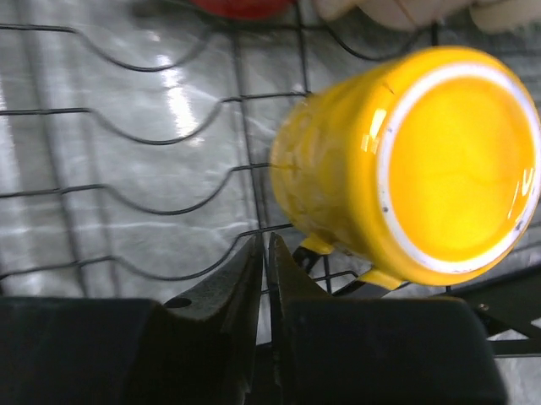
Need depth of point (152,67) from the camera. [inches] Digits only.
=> 7
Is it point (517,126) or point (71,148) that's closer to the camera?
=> point (517,126)
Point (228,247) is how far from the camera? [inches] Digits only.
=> 8
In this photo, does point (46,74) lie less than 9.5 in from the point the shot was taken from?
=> Yes.
